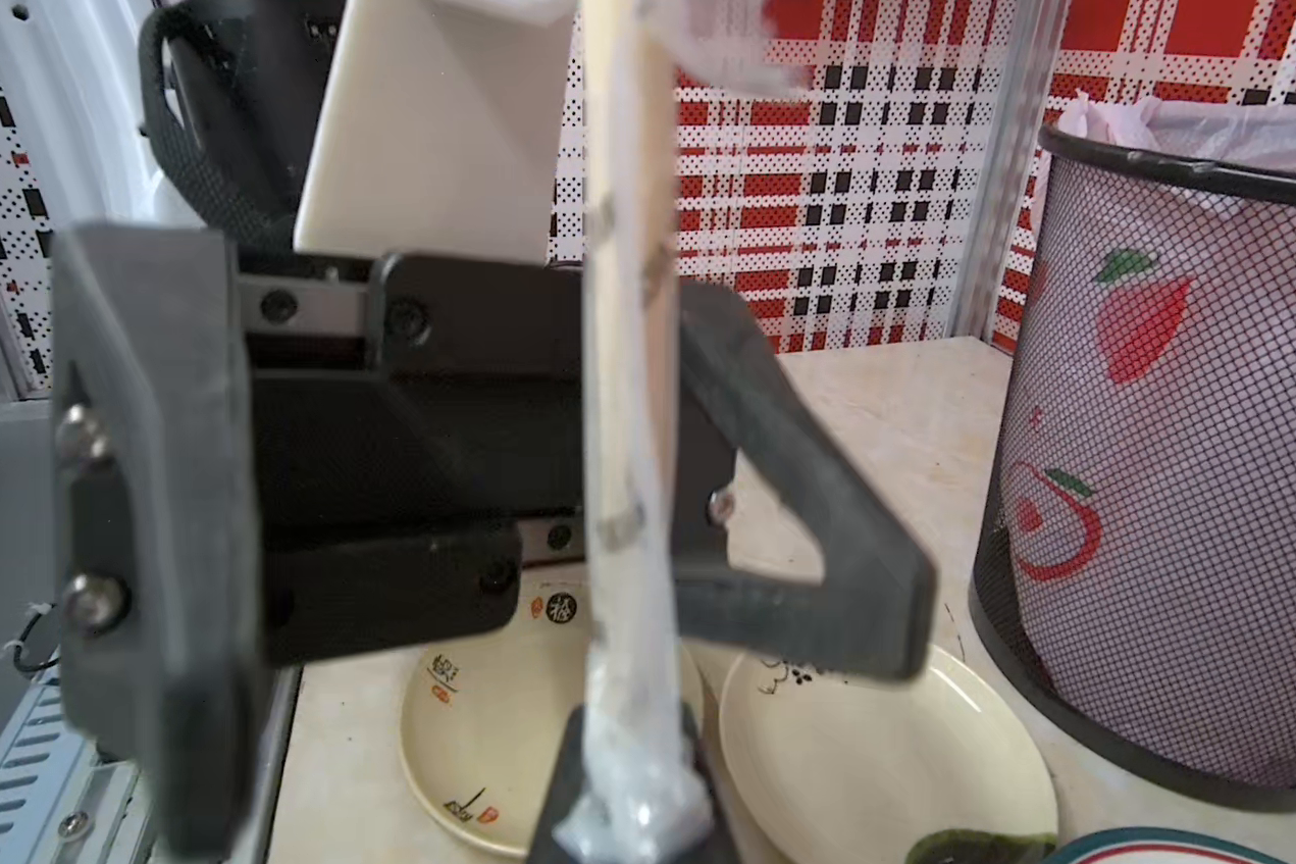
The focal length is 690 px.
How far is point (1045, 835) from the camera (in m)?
0.296
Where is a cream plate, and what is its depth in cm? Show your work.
Position in the image: (891, 780)
Opposite edges: (739, 793), (1050, 779)
Size in the image = √((1050 − 739)² + (793 − 779)²) = 311 px
Actual size ≈ 14.5 cm
Distance = focal length × actual size ÷ size in the image = 690 × 14.5 ÷ 311 = 32.2 cm
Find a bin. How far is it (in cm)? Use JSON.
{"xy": [1292, 474], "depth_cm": 26.6}
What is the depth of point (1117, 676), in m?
0.336
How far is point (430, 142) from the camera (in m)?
0.122
